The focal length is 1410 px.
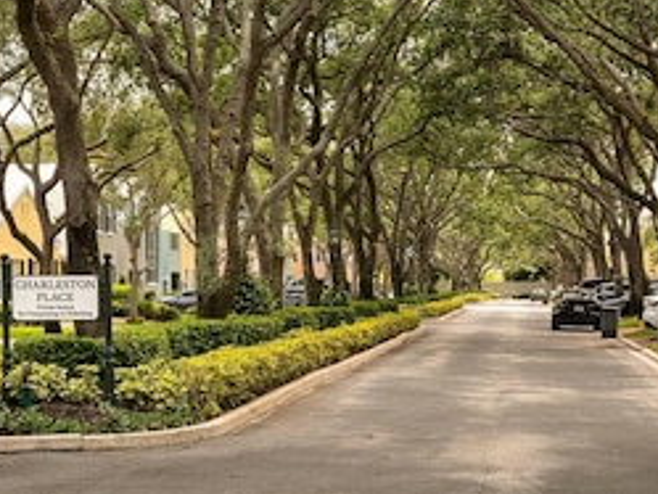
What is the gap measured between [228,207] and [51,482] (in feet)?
47.0

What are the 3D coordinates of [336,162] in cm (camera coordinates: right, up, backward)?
(24, 231, -3901)

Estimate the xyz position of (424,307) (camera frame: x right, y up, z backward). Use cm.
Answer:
(421, -269, -6279)

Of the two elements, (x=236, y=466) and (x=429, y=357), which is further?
(x=429, y=357)

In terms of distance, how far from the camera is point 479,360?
101 feet

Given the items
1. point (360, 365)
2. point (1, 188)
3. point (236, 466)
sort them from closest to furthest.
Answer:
point (236, 466), point (360, 365), point (1, 188)

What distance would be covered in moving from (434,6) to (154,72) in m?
10.0

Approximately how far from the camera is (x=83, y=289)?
16.9m

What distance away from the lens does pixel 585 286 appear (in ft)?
223

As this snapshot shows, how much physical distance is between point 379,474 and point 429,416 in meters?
5.65

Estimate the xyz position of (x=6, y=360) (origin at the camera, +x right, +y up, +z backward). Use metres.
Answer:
(-3.55, -1.27, -16.34)

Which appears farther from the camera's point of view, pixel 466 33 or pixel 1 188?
pixel 1 188

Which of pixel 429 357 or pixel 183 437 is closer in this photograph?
pixel 183 437

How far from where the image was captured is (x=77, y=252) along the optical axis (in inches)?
744

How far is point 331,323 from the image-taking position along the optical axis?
112ft

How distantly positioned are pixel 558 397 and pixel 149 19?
9.80 meters

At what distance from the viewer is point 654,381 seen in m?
24.6

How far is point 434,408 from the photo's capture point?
63.3 feet

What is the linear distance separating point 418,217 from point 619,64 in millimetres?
37134

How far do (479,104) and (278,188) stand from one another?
38.4 feet

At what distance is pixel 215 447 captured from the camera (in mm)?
14984

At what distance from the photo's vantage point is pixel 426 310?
205 ft

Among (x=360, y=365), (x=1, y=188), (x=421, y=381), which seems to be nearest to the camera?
(x=421, y=381)
